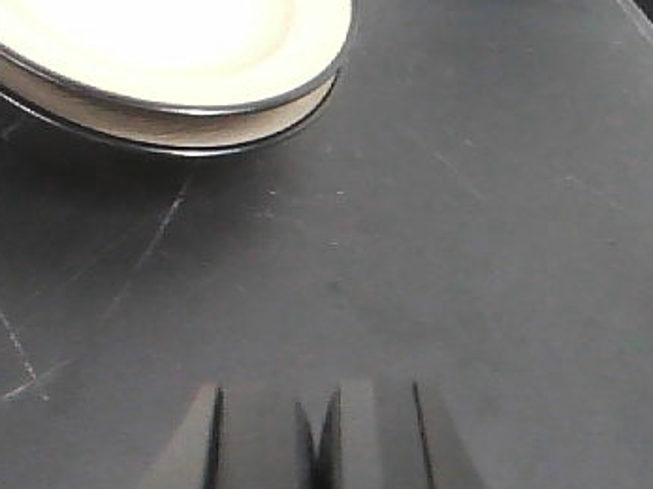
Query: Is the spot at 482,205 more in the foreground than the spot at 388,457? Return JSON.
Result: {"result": false}
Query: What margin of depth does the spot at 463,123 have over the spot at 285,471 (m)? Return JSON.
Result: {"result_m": 0.479}
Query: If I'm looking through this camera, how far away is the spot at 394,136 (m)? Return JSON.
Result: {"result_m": 0.552}
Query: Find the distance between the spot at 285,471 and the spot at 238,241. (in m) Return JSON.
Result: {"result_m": 0.362}
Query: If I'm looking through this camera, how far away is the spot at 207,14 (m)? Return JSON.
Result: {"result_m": 0.484}
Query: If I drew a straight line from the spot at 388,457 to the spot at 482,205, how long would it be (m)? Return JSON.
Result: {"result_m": 0.448}
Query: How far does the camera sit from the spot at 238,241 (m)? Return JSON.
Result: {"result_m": 0.461}
